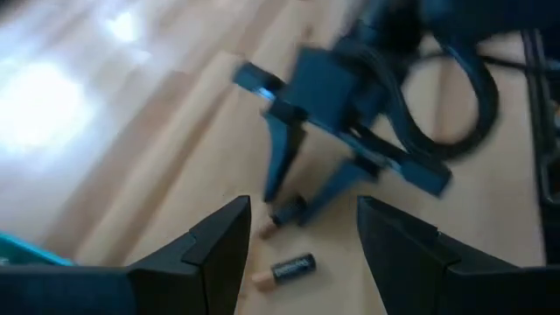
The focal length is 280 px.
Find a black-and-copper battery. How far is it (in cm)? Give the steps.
Pixel: (289, 270)
Edges: (255, 285), (314, 259)
Size in the image = sqrt((314 - 255)^2 + (285 - 259)^2) = 64 px
Physical size ≈ 5.0 cm
Distance = focal length * physical size / size in the image = 280 * 5.0 / 64 = 21.9 cm
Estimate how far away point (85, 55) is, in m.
0.36
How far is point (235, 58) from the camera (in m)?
0.36
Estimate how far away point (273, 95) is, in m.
0.23
